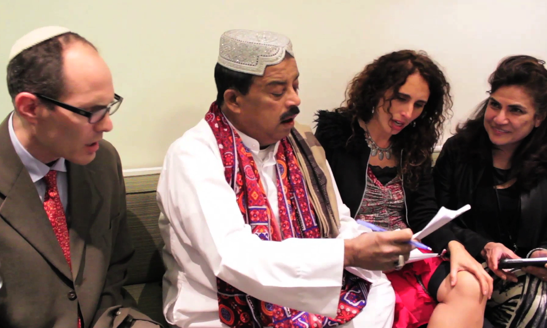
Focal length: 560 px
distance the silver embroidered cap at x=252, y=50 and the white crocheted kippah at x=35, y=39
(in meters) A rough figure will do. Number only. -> 0.4
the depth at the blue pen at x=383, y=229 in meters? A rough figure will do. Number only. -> 1.2
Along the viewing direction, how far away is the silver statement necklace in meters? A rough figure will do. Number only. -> 1.5
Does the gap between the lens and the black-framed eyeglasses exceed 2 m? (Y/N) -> N.
